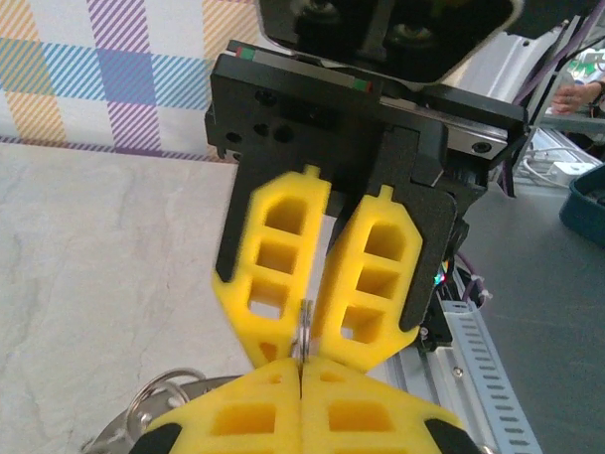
The range from the camera to pixel 153,363 is 37.3 centimetres.
Pixel 276,167 appears at a camera distance of 11.1 centimetres.
Ranking pixel 310,106 and pixel 127,101 by depth, the farther comes out as pixel 127,101.
The depth of pixel 101,132 is 71.6 centimetres.
Seen from the camera, pixel 489,342 lies at a depth of 44.0 centimetres.
Looking through the camera, pixel 65,434 is about 31.3 centimetres away.
The actual distance between pixel 276,167 and pixel 310,106 is close to 1.9 centimetres.
Measured point to point, pixel 65,434 and pixel 153,363 are 8.8 centimetres apart.
